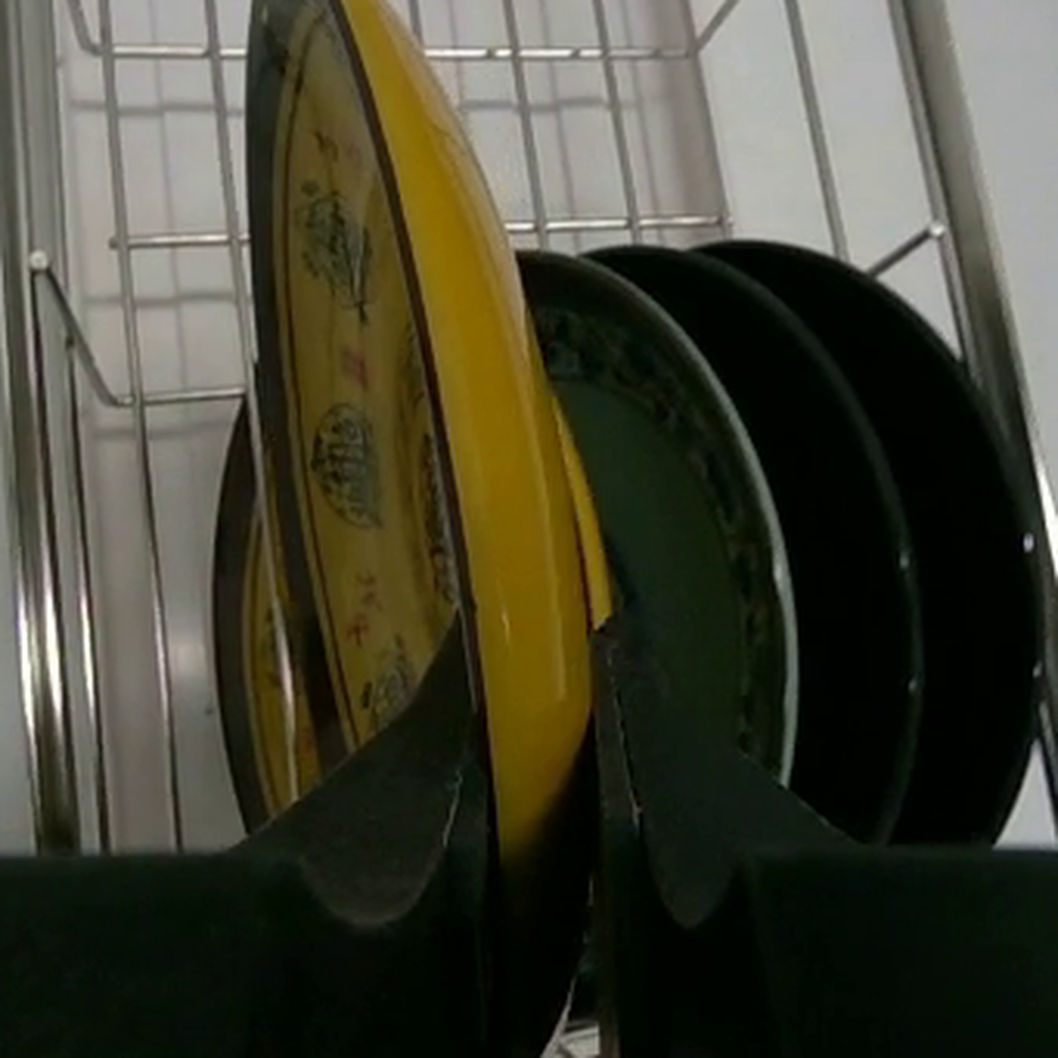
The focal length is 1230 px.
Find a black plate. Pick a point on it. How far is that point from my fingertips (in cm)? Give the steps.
Where the fingertips would meet: at (548, 639), depth ~ 14.9 cm
Black plate: at (926, 407), depth ~ 21.5 cm
Ahead = object depth - fingertip depth = 21.5 - 14.9 = 6.6 cm
Right of the fingertips ~ 6.5 cm
Down from the fingertips ~ -3.1 cm
Straight-line distance = sqrt(ahead**2 + right**2 + down**2) = sqrt(6.6**2 + 6.5**2 + (-3.1)**2) = 9.8 cm
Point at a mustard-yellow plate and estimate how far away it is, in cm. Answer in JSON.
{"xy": [373, 321], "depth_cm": 19.2}
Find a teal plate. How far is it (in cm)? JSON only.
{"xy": [668, 460], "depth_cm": 22.0}
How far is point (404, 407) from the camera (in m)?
0.186
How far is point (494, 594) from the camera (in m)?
0.108
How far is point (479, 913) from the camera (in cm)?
9.1
